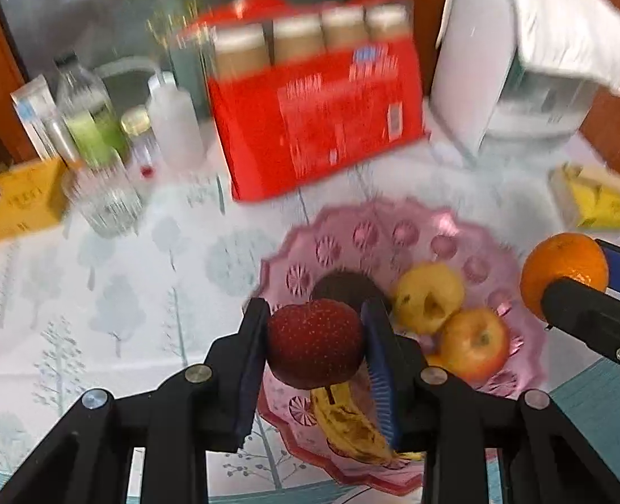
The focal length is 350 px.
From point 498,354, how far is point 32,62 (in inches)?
28.13

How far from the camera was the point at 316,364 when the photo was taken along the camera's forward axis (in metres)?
0.10

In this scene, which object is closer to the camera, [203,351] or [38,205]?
[203,351]

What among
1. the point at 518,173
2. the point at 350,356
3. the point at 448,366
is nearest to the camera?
the point at 350,356

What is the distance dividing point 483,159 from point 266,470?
0.49 m

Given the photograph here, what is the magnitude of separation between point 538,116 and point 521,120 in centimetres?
3.4

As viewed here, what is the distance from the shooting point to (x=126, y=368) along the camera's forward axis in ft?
1.04

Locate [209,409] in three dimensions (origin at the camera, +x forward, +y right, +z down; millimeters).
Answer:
(75, -24, 38)

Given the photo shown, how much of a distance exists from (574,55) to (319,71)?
32.1cm

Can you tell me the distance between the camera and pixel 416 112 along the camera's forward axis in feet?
1.44

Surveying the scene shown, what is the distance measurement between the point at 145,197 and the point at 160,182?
0.105 feet

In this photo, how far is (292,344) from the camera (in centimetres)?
10.1

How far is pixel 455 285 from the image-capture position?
0.983ft

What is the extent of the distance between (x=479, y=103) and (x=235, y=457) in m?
0.50

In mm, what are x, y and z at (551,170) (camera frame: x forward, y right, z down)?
(473, 408, -128)

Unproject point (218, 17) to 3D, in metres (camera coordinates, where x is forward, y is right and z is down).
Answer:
(0.305, -0.100, -0.250)

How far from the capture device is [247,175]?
388 mm

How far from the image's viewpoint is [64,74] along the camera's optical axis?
1.049 feet

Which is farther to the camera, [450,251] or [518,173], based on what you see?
[518,173]

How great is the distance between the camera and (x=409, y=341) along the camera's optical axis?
0.10 m

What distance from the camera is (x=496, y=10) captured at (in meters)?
0.28

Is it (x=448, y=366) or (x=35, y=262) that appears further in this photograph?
(x=35, y=262)

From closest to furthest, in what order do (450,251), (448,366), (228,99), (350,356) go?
1. (350,356)
2. (448,366)
3. (228,99)
4. (450,251)
